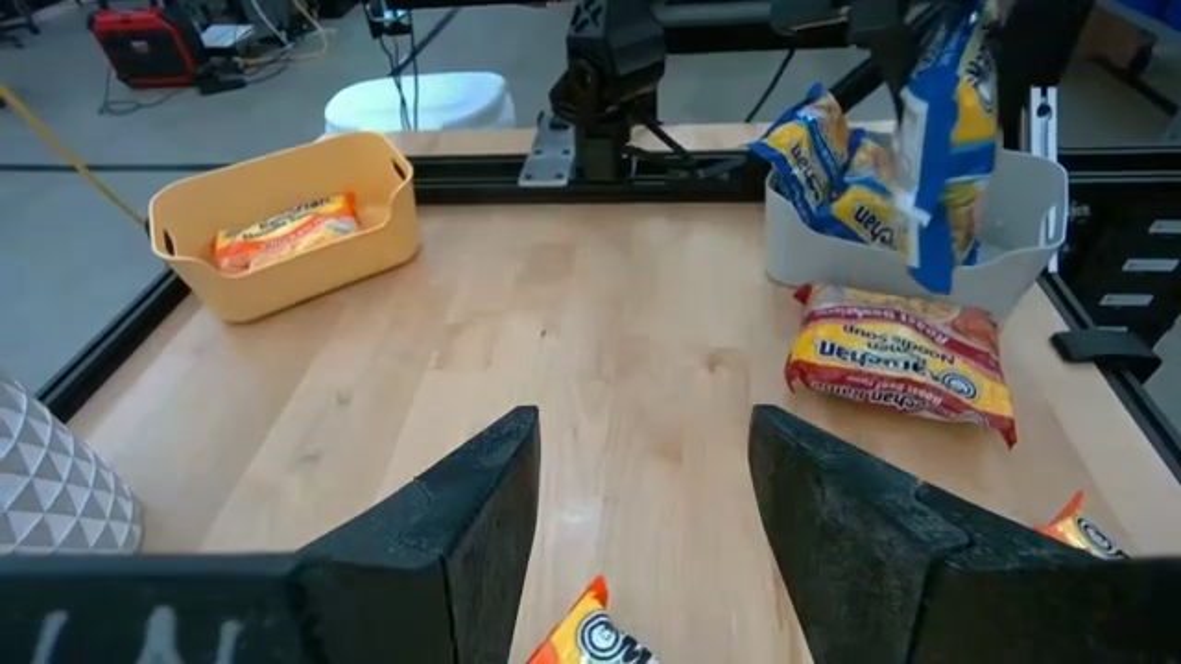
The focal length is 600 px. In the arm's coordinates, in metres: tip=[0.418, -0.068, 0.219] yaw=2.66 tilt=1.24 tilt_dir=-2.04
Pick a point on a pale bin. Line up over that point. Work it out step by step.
Pale bin: pixel (1034, 259)
Going straight down, the gripper lands: below the picture
Offset right in the picture ~ 0.267 m
Offset up in the picture ~ 0.256 m
Picture right, in the arm's axes = (cos(yaw), sin(yaw)) = (cos(2.66), sin(2.66)) = (-0.886, 0.463)
Picture up, in the arm's axes = (-sin(yaw), cos(yaw)) = (-0.463, -0.886)
Move = offset right * picture right + offset up * picture up = 0.267 * (-0.886, 0.463) + 0.256 * (-0.463, -0.886) = (-0.355, -0.103) m
Target = tip + move = (0.418, -0.068) + (-0.355, -0.103) = (0.063, -0.171) m
Length of the move = sqrt((-0.355)**2 + (-0.103)**2) = 0.370 m
Lined up before the move (within 0.02 m)? 0.370 >= 0.02, so no
